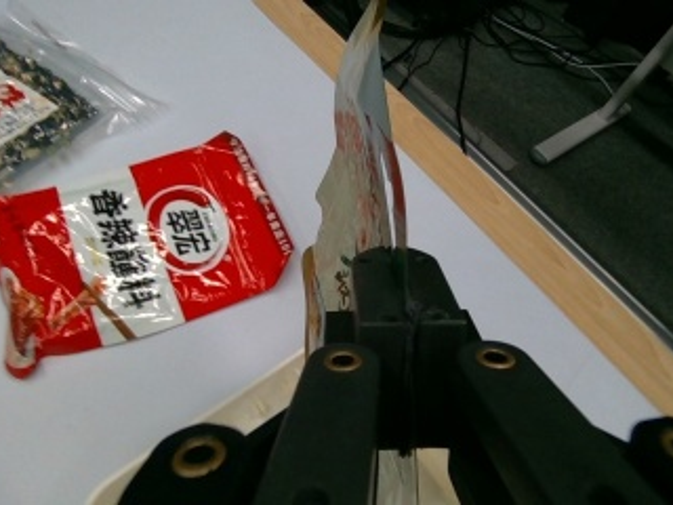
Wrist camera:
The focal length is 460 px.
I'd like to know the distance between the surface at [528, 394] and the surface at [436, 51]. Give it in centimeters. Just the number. 178.1
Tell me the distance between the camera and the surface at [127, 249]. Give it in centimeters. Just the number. 36.7
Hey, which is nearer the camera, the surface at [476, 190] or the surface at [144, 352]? surface at [144, 352]
